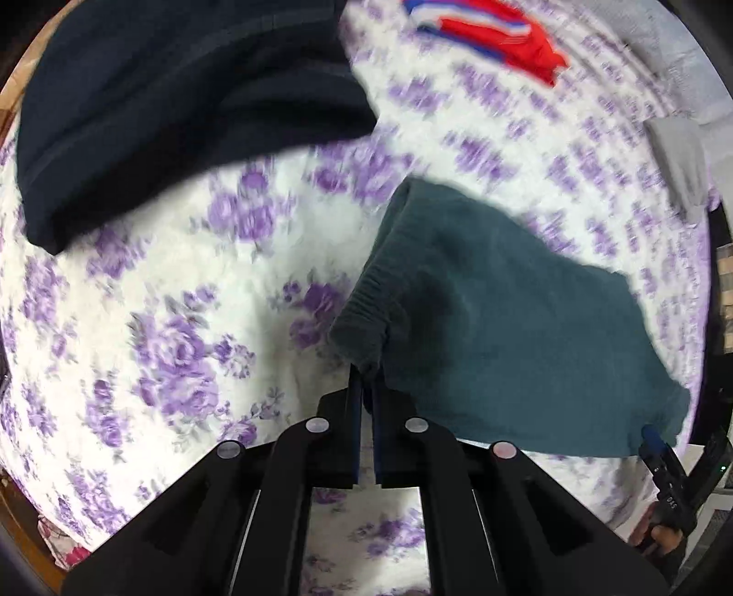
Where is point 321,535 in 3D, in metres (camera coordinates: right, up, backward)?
(-0.028, -0.154, -0.137)

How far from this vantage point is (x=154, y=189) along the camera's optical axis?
4.71 inches

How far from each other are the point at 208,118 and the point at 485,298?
0.177m

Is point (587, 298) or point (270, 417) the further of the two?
point (587, 298)

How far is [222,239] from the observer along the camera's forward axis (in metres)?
0.132

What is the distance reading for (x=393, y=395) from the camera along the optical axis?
0.097m

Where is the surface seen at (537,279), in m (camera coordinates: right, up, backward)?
(0.118, 0.015, -0.166)

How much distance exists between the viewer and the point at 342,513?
14.3 centimetres

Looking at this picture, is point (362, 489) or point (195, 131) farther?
point (362, 489)

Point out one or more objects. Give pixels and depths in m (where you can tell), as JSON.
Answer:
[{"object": "dark navy garment", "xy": [174, 105], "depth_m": 0.081}, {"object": "red-white-blue garment", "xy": [495, 36]}, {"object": "purple-flowered bedspread", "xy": [183, 284], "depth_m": 0.123}]

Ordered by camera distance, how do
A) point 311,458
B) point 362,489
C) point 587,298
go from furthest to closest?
1. point 587,298
2. point 362,489
3. point 311,458

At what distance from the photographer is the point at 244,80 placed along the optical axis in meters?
0.097

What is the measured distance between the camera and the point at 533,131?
205 millimetres

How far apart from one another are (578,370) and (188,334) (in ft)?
0.886

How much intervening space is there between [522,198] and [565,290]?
0.265 feet

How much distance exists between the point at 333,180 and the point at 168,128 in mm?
101

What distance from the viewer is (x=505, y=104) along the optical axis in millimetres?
202

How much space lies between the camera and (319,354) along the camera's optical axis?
15.1cm
